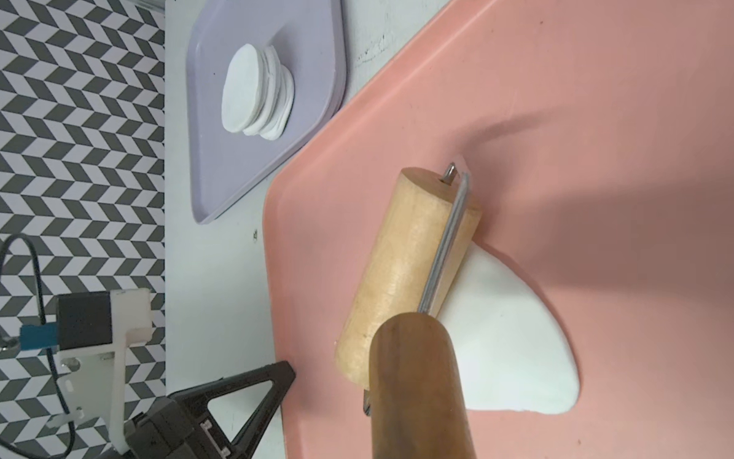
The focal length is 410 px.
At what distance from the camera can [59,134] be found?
641 millimetres

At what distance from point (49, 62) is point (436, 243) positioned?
27.83 inches

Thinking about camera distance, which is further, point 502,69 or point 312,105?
point 312,105

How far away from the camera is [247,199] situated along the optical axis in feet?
1.367

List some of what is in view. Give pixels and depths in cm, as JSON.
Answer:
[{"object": "dough", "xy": [506, 343], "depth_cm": 17.8}, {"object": "roller", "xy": [403, 279], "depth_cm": 18.0}]

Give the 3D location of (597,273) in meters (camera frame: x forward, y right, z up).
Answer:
(0.153, 0.091, -0.016)

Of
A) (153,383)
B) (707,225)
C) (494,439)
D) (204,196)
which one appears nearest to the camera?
(707,225)

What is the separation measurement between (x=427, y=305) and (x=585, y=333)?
64mm

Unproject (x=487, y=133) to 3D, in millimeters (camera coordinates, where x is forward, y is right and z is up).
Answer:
(198, 60, 43)

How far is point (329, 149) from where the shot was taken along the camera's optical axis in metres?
0.297

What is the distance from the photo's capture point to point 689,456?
0.416ft

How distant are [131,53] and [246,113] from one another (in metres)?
0.494

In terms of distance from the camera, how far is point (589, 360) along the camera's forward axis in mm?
153

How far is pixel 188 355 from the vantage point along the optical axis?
1.784ft

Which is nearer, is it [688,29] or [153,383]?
[688,29]

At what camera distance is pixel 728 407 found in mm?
120

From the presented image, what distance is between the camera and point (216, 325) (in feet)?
1.546
